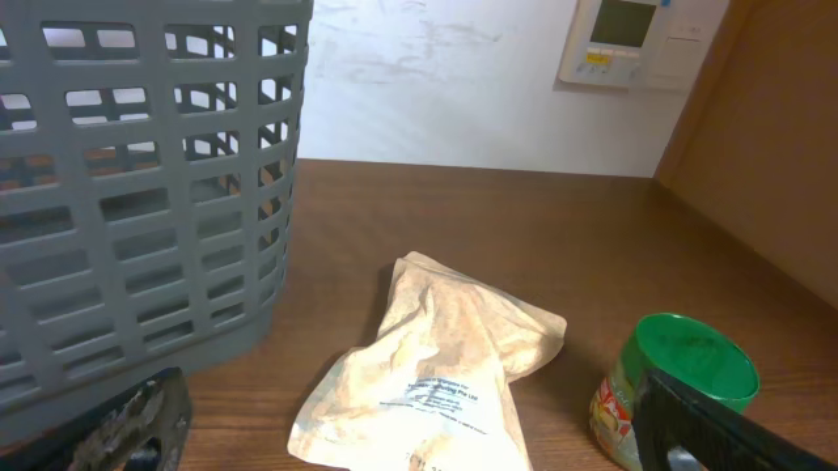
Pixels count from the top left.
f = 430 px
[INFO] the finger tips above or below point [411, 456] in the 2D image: above
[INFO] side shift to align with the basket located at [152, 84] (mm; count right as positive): -103
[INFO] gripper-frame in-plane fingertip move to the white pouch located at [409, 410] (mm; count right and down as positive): (-4, 128)
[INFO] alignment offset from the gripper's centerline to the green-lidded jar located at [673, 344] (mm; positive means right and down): (152, 92)
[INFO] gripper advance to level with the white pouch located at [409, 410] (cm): 11.3
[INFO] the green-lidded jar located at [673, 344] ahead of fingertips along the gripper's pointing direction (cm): 12.9
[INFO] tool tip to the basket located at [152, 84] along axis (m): 0.101
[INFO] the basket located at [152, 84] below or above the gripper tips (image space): above
